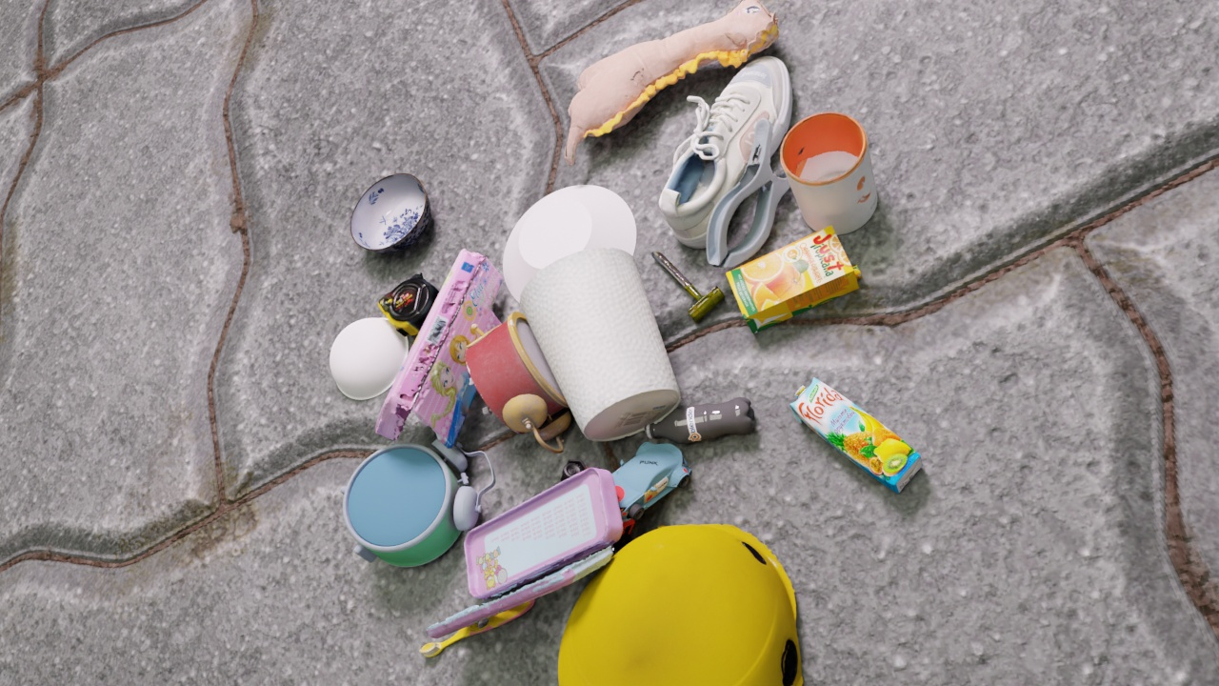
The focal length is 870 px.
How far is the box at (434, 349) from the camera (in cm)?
98.0
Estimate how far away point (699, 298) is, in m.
0.940
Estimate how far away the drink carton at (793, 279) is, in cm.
88.9
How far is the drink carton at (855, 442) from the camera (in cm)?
80.7
